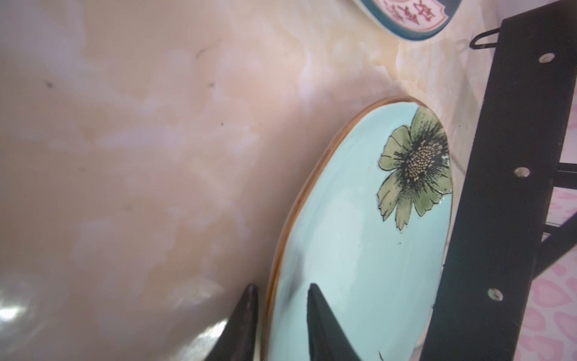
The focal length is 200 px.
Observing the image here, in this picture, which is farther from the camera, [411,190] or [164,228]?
[411,190]

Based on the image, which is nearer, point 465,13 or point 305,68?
point 305,68

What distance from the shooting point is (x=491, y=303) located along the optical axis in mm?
159

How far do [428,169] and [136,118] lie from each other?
192mm

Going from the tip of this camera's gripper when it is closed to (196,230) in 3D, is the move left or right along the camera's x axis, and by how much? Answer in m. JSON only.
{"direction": "left", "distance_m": 0.033}

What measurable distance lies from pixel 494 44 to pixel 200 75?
293 mm

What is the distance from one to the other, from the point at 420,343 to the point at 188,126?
25.3 centimetres

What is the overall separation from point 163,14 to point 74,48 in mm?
26

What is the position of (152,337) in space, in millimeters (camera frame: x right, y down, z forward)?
(-48, 55, 75)

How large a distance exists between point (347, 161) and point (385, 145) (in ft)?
0.111

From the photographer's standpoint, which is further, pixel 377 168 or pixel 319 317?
pixel 377 168

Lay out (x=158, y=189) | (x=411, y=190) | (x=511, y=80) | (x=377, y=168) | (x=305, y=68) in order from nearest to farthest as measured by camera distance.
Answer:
1. (x=158, y=189)
2. (x=305, y=68)
3. (x=377, y=168)
4. (x=411, y=190)
5. (x=511, y=80)

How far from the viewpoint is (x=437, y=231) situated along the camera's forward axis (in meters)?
0.183

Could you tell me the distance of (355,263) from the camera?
0.134 metres

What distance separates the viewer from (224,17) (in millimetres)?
75

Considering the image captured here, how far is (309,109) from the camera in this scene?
0.104 meters

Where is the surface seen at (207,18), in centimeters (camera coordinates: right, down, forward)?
(-2.6, -5.4, 7.2)

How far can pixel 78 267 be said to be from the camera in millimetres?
61

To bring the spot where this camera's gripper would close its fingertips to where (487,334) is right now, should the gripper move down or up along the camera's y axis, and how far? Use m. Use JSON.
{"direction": "down", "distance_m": 0.061}

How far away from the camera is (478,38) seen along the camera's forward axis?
0.216 metres

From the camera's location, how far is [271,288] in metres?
0.075

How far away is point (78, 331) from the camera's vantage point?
0.206 ft

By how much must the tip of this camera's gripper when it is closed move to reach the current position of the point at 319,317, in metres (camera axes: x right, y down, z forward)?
(0.014, -0.006, -0.023)

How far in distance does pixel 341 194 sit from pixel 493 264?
0.514 feet

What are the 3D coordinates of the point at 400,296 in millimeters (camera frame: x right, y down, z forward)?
(103, 93, 173)

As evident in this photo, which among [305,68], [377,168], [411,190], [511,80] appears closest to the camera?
[305,68]

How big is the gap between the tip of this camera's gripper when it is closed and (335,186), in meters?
0.059
